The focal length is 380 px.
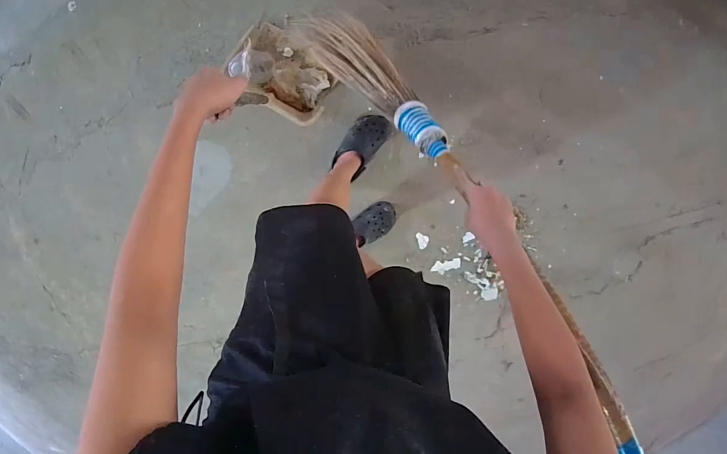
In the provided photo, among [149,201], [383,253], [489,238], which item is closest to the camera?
[149,201]

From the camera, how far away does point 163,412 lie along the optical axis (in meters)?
0.19

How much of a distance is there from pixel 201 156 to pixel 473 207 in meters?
0.84

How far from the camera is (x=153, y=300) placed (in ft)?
0.85

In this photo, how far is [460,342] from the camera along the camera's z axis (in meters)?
1.43

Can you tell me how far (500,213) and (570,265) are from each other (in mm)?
992

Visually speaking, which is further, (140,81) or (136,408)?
(140,81)

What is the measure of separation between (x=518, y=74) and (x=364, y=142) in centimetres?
49.2

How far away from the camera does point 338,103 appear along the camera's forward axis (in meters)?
1.01

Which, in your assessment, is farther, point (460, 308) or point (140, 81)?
point (460, 308)

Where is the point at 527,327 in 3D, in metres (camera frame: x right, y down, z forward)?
(0.188, 0.108, 0.385)

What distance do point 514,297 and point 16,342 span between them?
226.7 centimetres

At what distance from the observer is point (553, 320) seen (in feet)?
1.19

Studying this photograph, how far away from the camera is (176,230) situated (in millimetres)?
305

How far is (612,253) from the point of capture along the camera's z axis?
4.076 feet

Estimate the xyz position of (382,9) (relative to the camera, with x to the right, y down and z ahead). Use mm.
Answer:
(56, -587, 880)

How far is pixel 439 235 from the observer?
3.948 feet

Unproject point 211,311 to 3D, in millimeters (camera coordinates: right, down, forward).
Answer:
(-556, 301, 1263)

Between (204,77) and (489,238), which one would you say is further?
(489,238)

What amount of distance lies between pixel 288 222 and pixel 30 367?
6.539ft

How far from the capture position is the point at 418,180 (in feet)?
3.63

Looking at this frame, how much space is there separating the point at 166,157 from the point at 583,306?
156.2 centimetres

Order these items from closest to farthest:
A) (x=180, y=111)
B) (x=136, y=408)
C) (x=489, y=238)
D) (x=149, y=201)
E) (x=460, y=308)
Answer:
1. (x=136, y=408)
2. (x=149, y=201)
3. (x=180, y=111)
4. (x=489, y=238)
5. (x=460, y=308)
